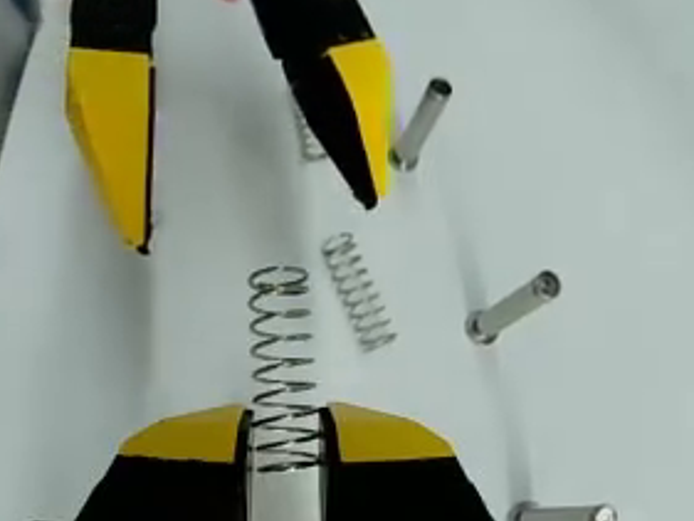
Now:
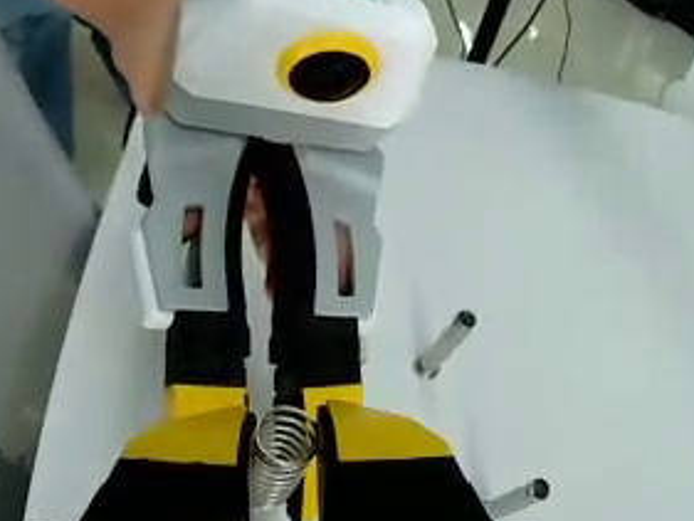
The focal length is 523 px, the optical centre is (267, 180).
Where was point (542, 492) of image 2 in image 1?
[551, 288]
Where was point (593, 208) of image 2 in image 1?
[575, 10]
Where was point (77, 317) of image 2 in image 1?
[17, 137]
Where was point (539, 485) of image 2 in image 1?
[548, 279]
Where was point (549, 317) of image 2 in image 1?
[538, 109]
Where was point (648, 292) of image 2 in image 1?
[641, 96]
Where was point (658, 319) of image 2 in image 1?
[655, 124]
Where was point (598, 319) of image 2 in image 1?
[592, 116]
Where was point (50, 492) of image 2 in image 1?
out of view
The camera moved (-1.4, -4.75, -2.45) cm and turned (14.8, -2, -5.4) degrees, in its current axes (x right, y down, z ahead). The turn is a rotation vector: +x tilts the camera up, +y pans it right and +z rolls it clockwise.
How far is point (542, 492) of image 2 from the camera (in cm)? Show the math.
Same point in image 1: (551, 288)
Lens distortion: too large to triangulate
Depth ≈ 17.7 cm
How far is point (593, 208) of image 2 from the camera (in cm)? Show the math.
Same point in image 1: (575, 10)
Lens distortion: too large to triangulate
Depth ≈ 41.6 cm
